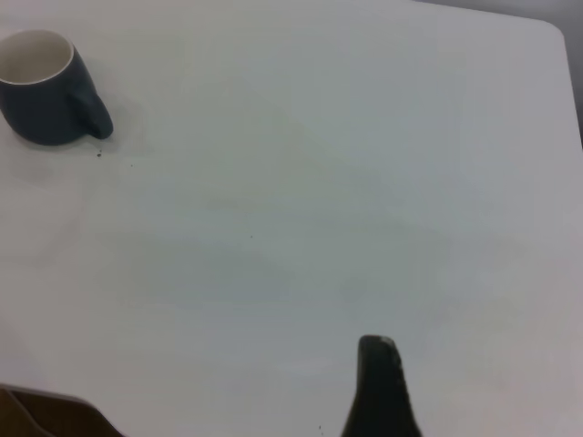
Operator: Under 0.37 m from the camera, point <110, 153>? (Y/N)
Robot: N
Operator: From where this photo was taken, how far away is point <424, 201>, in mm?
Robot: 570 mm, roughly.
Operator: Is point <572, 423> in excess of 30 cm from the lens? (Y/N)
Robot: Y
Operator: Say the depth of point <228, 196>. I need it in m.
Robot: It's about 0.562 m away.
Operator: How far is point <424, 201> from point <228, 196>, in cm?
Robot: Around 20.1 cm, point to point.
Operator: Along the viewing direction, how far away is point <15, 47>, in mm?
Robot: That's 549 mm.
